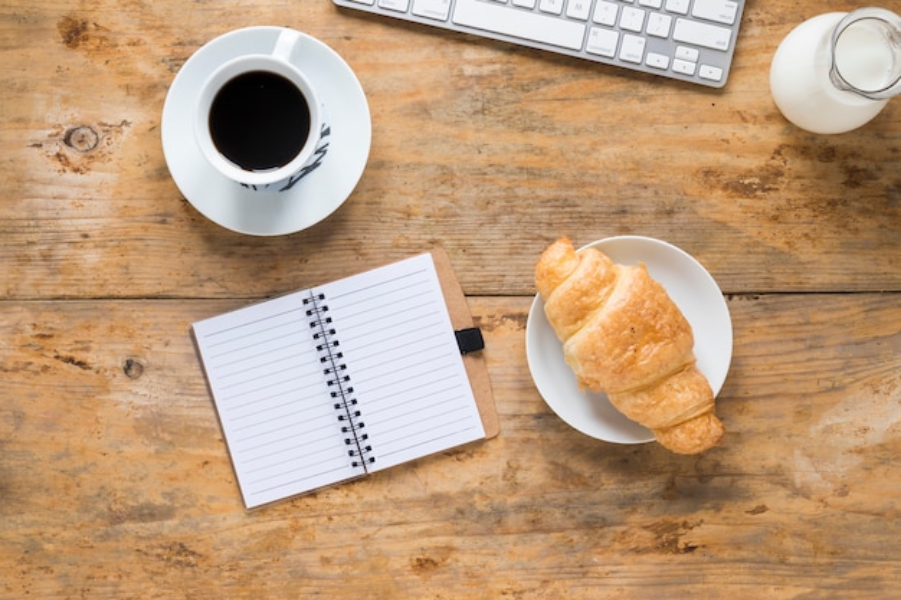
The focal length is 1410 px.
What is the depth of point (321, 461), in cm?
96.3
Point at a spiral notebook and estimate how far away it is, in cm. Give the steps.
Pixel: (347, 377)
Opposite edges: (220, 415), (480, 340)
Span in pixels = √((480 − 220)² + (415 − 340)²) = 271 px
Real span ≈ 18.4 cm
Distance = focal length × real span / span in pixels = 1410 × 18.4 / 271 = 95.7 cm
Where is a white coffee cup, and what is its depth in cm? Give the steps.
Pixel: (262, 120)
Opposite edges: (258, 53), (266, 190)
Span in pixels = √((266 − 258)² + (190 − 53)²) = 137 px
Real span ≈ 8.5 cm
Distance = focal length × real span / span in pixels = 1410 × 8.5 / 137 = 87.5 cm
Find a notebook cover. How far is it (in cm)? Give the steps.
Pixel: (472, 357)
Opposite edges: (438, 246), (495, 435)
Span in pixels = √((495 − 438)² + (435 − 246)²) = 197 px
Real span ≈ 13.5 cm
Distance = focal length × real span / span in pixels = 1410 × 13.5 / 197 = 96.6 cm
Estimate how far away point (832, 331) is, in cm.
97.4
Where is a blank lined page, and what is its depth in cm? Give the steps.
Pixel: (402, 361)
Opposite edges: (376, 269), (428, 453)
Span in pixels = √((428 − 376)² + (453 − 269)²) = 191 px
Real span ≈ 13.1 cm
Distance = focal length × real span / span in pixels = 1410 × 13.1 / 191 = 96.7 cm
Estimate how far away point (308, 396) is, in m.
0.96
